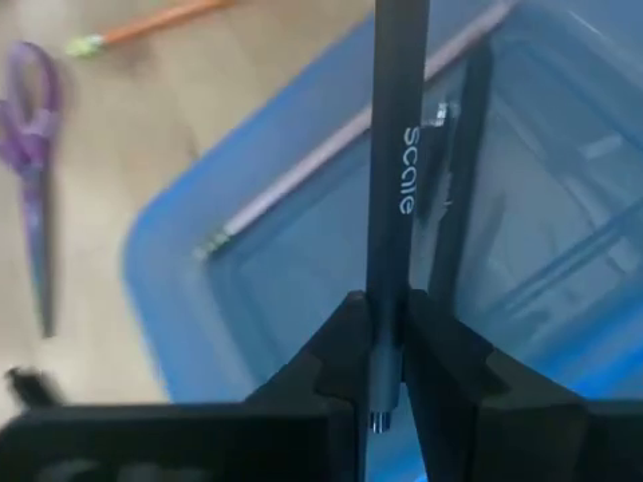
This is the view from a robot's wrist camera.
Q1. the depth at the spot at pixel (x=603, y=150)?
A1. About 6.1 inches

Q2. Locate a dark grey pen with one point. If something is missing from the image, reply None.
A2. (x=395, y=159)

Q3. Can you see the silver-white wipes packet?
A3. Nope

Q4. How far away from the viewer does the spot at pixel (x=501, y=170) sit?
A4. About 6.7 inches

